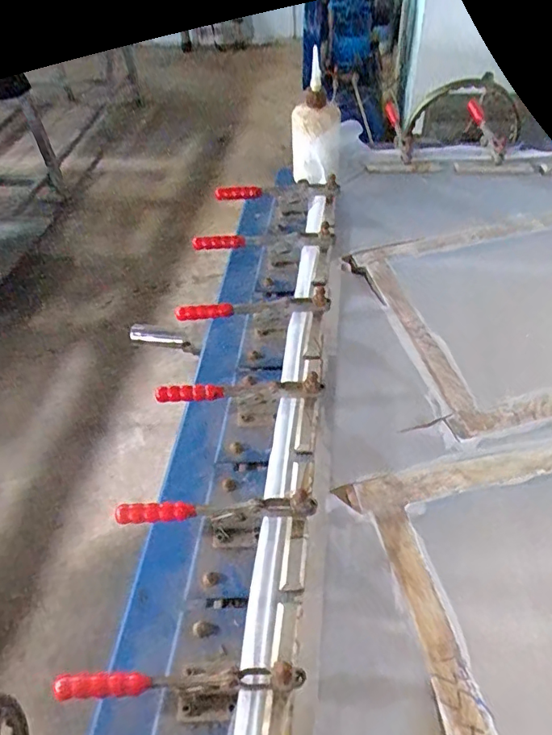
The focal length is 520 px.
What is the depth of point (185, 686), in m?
0.433
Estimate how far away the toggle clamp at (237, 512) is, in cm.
55.5
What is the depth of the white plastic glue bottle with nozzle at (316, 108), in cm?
108.4
